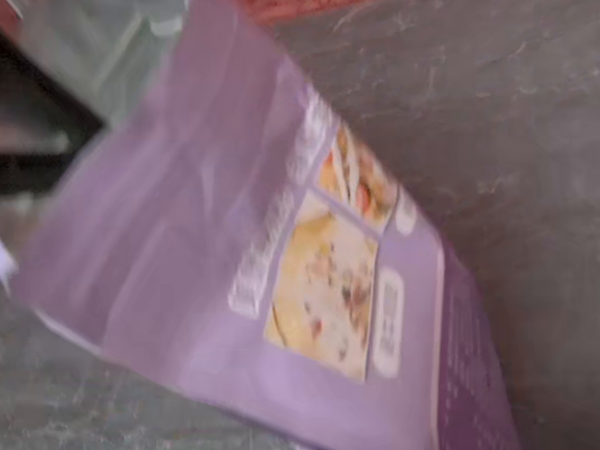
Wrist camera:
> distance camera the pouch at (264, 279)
15 cm.
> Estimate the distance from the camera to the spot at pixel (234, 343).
14 cm.
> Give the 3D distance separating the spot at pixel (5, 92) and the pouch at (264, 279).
9 cm.
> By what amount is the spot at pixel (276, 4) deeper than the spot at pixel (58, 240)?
56 cm.
